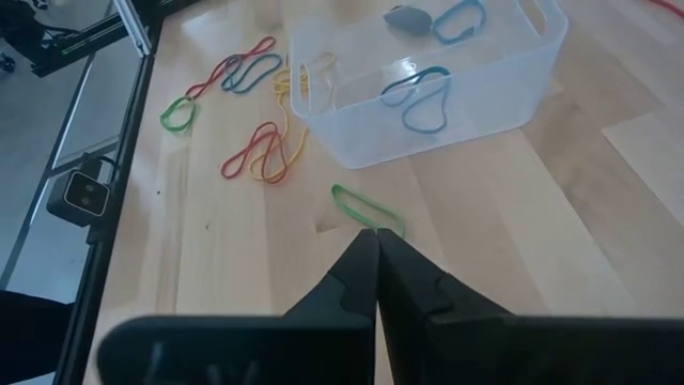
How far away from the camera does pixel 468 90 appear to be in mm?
242

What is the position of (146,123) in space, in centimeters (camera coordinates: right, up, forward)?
(-26.6, 9.4, 47.7)

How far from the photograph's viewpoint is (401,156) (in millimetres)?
307

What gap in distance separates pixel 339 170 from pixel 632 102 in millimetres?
237

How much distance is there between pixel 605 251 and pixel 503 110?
12.0 centimetres

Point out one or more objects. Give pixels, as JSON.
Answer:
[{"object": "bin", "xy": [502, 58]}, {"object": "green band", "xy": [363, 206]}]

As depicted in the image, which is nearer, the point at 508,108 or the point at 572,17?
the point at 508,108

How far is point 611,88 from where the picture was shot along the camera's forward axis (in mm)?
274

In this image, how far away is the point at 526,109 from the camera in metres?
0.27

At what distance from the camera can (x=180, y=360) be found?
0.03m

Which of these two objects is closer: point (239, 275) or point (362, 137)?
point (362, 137)

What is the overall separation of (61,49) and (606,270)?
2.998 ft

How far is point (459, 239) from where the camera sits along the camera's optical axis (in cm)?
25.4

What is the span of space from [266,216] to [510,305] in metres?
0.21

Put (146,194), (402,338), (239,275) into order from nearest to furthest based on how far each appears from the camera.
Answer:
(402,338) < (239,275) < (146,194)

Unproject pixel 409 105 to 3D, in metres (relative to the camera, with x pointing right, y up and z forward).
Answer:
(0.050, 0.062, 0.250)

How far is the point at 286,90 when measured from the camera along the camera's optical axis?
1.339ft

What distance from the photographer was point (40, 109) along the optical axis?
267.6 cm
